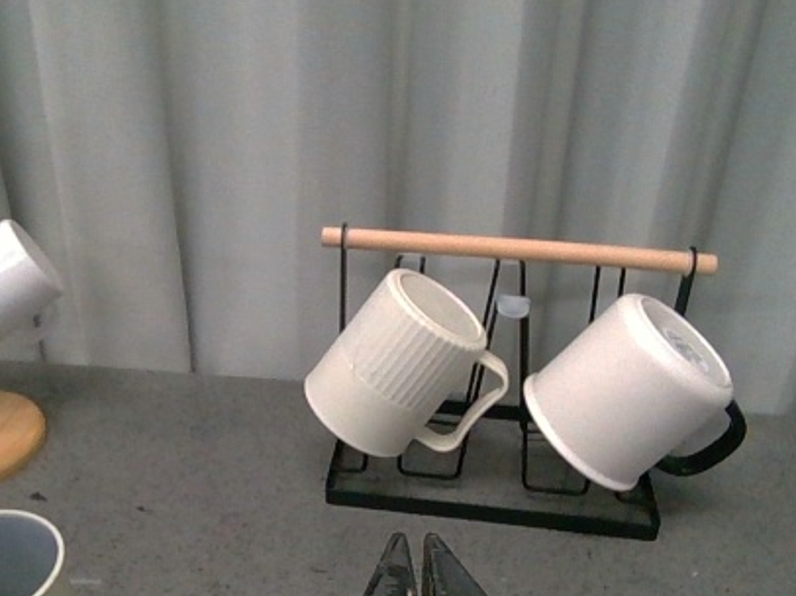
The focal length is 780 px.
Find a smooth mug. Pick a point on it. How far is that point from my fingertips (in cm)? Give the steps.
Where the fingertips would meet: at (392, 553), depth ~ 10.0 cm
Smooth mug: at (636, 389), depth ~ 43.6 cm
Ahead = object depth - fingertip depth = 43.6 - 10.0 = 33.6 cm
Right of the fingertips ~ 16.3 cm
Down from the fingertips ~ -1.6 cm
Total distance = sqrt(ahead**2 + right**2 + down**2) = sqrt(33.6**2 + 16.3**2 + (-1.6)**2) = 37.4 cm
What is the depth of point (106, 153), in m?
0.593
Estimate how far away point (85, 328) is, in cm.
69.5
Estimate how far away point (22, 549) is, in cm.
39.7
